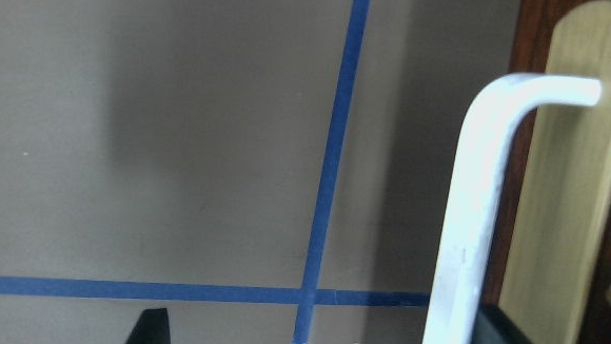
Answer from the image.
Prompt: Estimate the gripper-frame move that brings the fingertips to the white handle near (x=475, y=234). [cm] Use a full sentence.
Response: For the tool tip to get to the white handle near (x=475, y=234), move it 4.0 cm right, 3.7 cm up and 2.9 cm back.

